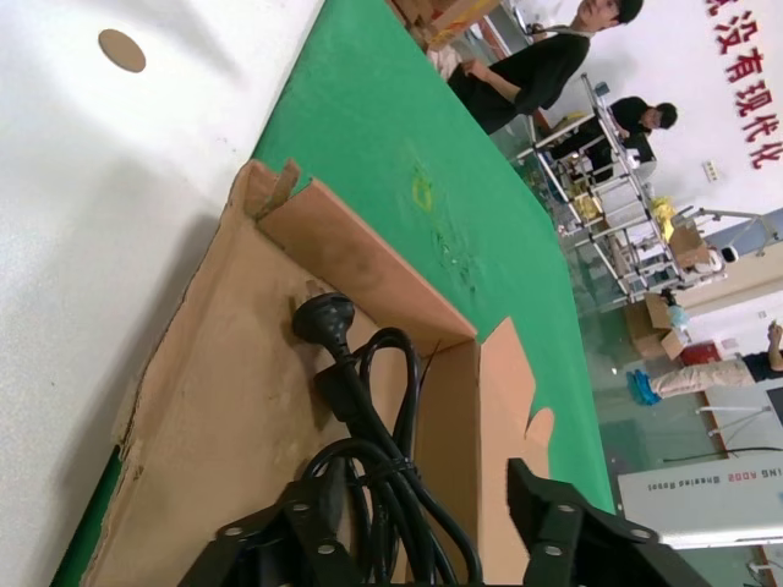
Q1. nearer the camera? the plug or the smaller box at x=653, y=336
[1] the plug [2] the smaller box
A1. 1

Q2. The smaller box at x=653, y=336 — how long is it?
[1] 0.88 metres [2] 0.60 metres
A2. 2

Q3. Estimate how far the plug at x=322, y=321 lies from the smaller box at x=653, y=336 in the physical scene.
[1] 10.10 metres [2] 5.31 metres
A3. 2

